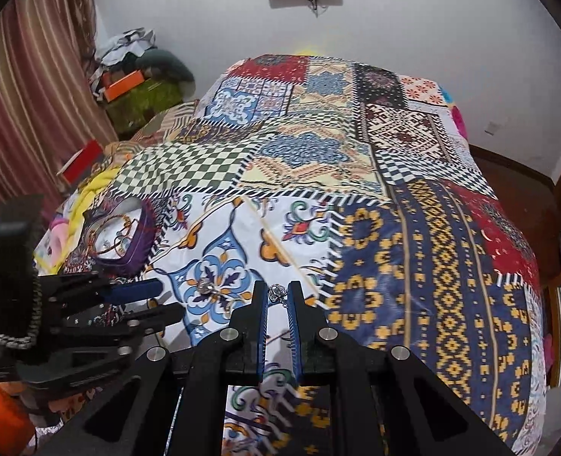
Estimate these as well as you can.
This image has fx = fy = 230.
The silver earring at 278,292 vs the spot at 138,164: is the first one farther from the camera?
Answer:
Nope.
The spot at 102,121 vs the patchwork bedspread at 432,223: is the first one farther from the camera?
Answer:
Yep.
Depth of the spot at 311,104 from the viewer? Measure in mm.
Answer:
Roughly 517 mm.
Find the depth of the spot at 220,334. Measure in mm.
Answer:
Roughly 77 mm.
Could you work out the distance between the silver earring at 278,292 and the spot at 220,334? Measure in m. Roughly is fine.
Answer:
Roughly 0.12 m.
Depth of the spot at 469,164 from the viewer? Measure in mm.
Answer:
Roughly 356 mm.
